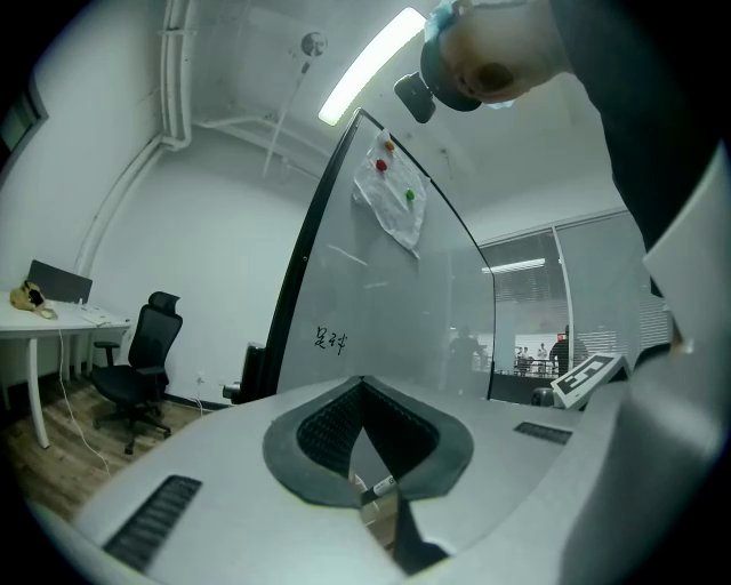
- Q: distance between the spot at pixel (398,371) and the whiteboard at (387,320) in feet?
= 0.3
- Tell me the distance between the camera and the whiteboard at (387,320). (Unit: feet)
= 1.0
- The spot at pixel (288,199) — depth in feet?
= 6.9
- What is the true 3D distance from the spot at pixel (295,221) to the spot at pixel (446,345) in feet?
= 7.8
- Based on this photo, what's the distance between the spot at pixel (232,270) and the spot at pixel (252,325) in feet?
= 2.2
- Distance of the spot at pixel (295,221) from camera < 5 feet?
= No
